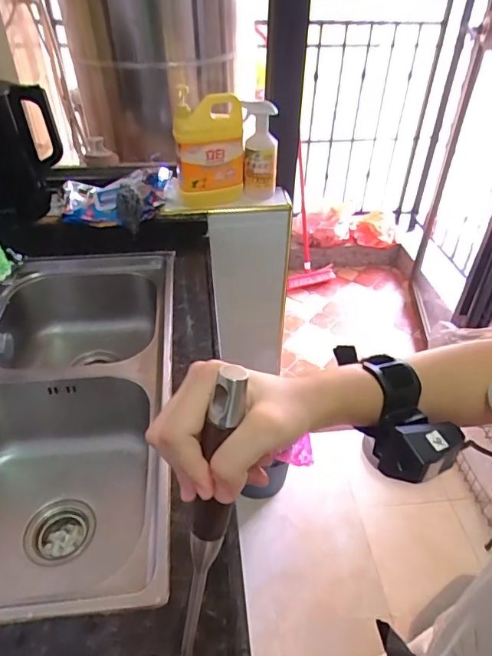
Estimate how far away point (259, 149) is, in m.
1.06
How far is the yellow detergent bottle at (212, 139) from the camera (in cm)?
106.7
